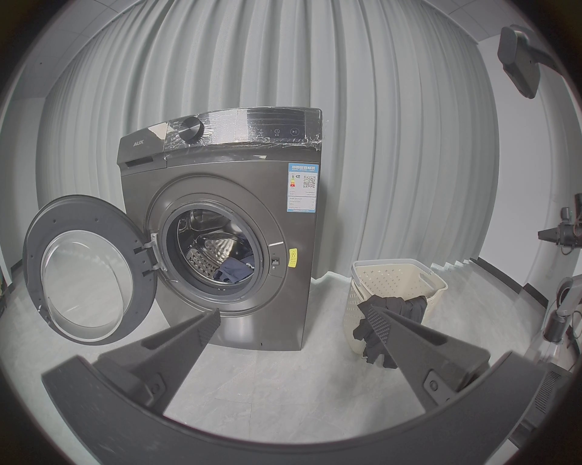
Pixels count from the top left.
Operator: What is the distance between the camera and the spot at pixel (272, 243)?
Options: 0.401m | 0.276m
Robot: 0.401m
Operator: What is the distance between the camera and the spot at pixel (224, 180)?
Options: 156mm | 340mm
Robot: 340mm
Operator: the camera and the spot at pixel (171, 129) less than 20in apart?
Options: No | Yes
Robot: Yes
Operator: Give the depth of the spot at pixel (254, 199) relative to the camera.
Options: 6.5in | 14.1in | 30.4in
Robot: 14.1in
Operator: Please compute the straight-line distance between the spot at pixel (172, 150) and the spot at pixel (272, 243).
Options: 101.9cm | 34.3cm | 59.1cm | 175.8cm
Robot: 34.3cm
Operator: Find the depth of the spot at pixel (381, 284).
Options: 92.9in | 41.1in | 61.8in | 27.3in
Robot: 27.3in
